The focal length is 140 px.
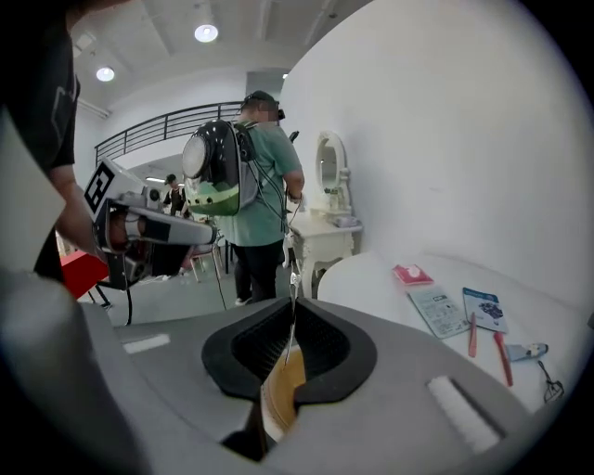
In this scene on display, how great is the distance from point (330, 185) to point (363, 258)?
3.097 feet

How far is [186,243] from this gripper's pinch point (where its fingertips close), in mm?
121

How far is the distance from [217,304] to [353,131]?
1.907 metres

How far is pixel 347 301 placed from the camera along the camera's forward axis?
0.292 m

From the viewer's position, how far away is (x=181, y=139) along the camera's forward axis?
2478mm

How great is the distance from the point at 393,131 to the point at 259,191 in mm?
774

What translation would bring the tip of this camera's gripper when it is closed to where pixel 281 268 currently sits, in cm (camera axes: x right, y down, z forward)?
(-23.2, 42.4, 179.6)

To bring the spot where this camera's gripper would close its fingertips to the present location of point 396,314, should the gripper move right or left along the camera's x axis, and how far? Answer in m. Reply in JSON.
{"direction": "right", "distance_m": 0.208}

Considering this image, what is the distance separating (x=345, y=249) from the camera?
95.2 centimetres

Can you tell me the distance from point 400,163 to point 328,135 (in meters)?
0.731

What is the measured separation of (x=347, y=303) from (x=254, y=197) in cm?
61.0

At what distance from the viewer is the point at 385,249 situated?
763mm

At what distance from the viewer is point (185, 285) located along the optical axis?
145.2 centimetres

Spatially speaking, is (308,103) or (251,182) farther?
(308,103)

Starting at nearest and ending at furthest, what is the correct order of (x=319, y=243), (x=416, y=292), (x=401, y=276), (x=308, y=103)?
(x=416, y=292)
(x=401, y=276)
(x=319, y=243)
(x=308, y=103)

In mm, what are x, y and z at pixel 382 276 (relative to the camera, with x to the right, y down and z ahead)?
(244, 125, 365)

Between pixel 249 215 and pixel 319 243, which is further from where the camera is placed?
pixel 319 243

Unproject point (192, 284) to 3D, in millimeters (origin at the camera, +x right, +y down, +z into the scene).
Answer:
(-1361, 644, 1490)

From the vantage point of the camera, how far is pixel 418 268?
326 mm

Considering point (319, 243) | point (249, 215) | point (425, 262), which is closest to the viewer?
point (425, 262)

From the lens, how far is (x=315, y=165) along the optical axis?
4.985 ft

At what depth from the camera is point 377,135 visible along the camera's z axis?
666 millimetres

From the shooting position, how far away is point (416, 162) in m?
0.493

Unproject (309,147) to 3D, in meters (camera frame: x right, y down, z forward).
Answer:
(0.131, -1.077, 1.590)

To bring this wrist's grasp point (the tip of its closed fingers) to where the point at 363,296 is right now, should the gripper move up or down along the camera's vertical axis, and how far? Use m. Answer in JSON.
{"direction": "down", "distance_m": 0.096}

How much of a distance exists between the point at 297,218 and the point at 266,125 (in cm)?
85.1

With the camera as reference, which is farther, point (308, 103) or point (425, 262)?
point (308, 103)
